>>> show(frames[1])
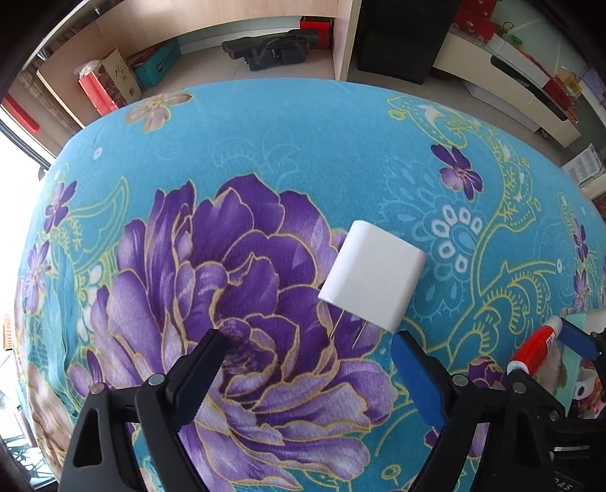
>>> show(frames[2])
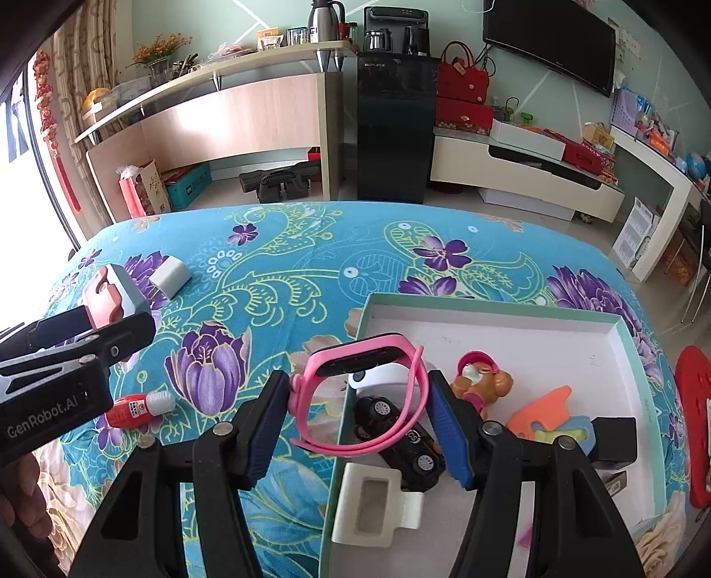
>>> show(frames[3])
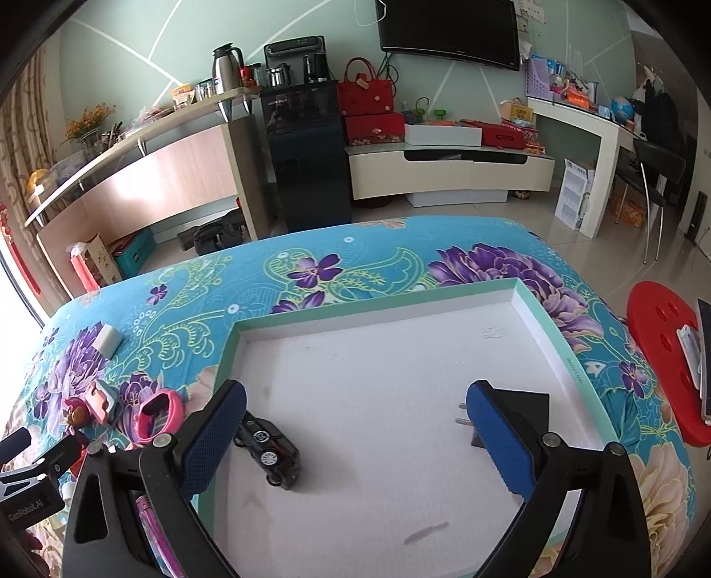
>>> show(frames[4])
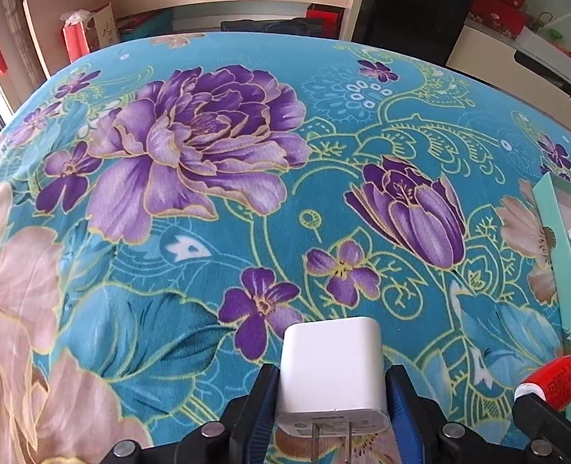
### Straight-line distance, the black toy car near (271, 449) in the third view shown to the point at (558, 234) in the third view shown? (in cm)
164.2 centimetres

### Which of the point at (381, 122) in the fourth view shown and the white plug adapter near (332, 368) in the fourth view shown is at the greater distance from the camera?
The point at (381, 122) in the fourth view shown

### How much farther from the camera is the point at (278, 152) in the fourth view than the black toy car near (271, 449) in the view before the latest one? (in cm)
6.8 centimetres

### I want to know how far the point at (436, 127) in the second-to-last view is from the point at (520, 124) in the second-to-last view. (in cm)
71.6 centimetres

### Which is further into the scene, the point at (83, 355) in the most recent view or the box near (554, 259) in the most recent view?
The box near (554, 259) in the most recent view

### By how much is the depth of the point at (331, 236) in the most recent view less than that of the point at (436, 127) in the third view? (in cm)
89.9 centimetres

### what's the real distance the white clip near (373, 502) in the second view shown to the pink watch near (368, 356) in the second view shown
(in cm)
9.1 centimetres

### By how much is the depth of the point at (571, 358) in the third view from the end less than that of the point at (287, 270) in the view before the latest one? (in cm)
13.2 centimetres

